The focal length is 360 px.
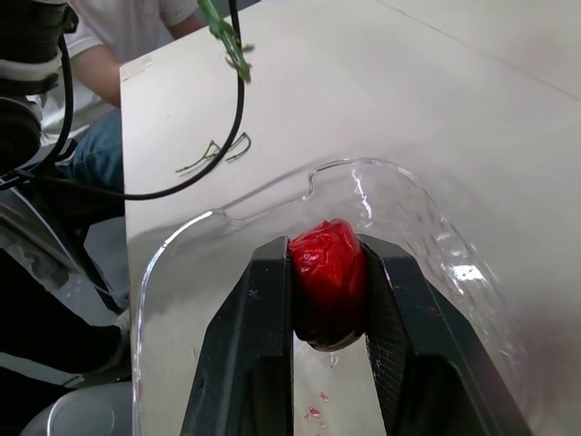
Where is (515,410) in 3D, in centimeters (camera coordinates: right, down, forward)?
(3.3, 2.8, 5.1)

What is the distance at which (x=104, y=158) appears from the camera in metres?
0.808

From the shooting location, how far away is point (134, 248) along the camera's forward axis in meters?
0.313

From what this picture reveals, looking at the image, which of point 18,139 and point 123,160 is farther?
point 123,160

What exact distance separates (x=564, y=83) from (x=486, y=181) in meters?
0.132

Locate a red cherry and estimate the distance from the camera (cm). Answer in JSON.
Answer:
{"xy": [329, 281], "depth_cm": 7.8}

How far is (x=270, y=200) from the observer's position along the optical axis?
1.003ft

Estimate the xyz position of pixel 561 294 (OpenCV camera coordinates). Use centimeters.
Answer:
(15.3, 4.2, 20.0)

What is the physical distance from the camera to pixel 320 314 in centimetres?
7.9

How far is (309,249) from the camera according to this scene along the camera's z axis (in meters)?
0.082

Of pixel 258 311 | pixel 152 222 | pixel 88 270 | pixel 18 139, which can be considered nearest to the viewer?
pixel 258 311

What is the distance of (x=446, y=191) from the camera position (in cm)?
26.2

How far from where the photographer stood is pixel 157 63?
56.0 cm

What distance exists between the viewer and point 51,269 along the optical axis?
39.93 inches

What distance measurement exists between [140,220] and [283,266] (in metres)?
0.298

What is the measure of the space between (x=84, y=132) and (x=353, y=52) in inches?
27.84

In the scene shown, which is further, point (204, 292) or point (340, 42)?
point (340, 42)

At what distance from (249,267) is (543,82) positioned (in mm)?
351
